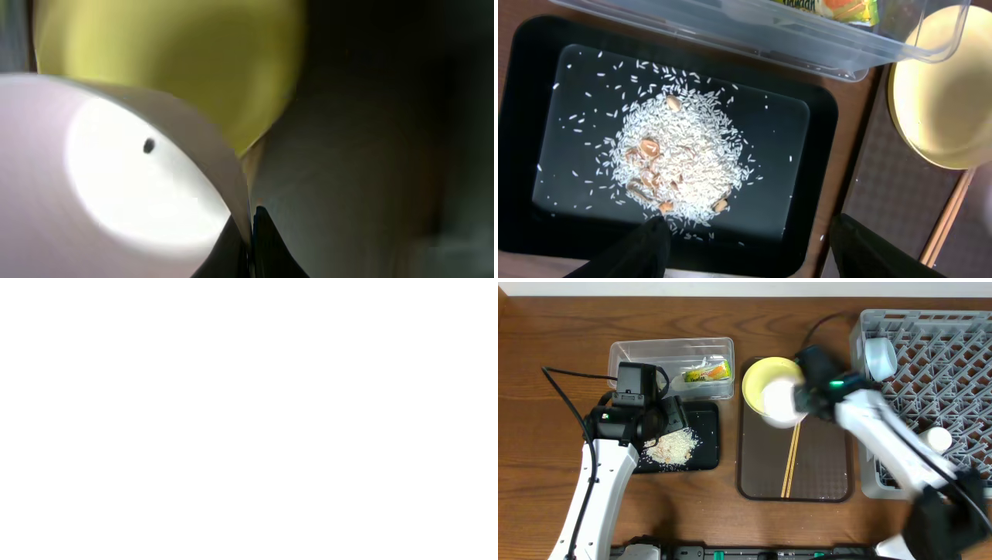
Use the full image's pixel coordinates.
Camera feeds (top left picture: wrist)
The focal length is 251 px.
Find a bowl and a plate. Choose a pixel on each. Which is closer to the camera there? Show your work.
Bowl: at (116, 177), depth ≈ 12.9 cm
Plate: at (170, 53), depth ≈ 21.5 cm
Comparison: 12.9 < 21.5
Closer: bowl
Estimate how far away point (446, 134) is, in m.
0.202
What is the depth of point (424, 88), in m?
0.204
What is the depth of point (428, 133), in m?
0.204
